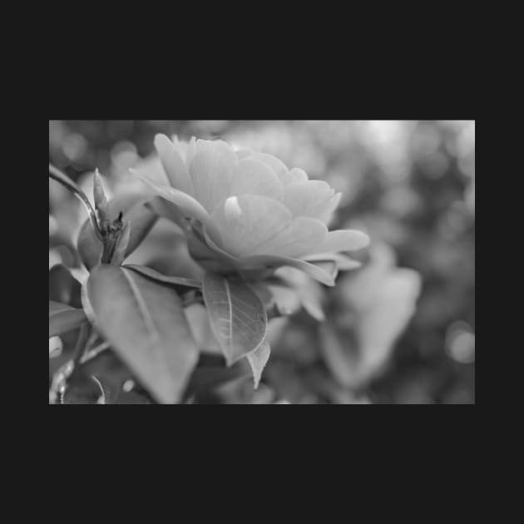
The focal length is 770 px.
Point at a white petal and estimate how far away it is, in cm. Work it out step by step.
Pixel: (183, 204)
Edge pixels: (137, 175), (219, 235)
Apparent size = √((219 − 137)² + (235 − 175)²) = 102 px
Real size ≈ 3.9 cm
Distance = focal length × real size ÷ apparent size = 770 × 3.9 ÷ 102 = 29.4 cm
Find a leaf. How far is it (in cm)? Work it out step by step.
Pixel: (145, 328)
Edge pixels: (101, 264), (183, 389)
Apparent size = √((183 − 101)² + (389 − 264)²) = 149 px
Real size ≈ 5.0 cm
Distance = focal length × real size ÷ apparent size = 770 × 5.0 ÷ 149 = 25.8 cm
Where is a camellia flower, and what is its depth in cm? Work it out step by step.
Pixel: (249, 210)
Edge pixels: (138, 166), (358, 263)
Apparent size = √((358 − 138)² + (263 − 166)²) = 240 px
Real size ≈ 9.4 cm
Distance = focal length × real size ÷ apparent size = 770 × 9.4 ÷ 240 = 30.2 cm
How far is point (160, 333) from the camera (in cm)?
25.7
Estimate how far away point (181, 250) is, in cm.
35.2
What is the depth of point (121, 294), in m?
0.269
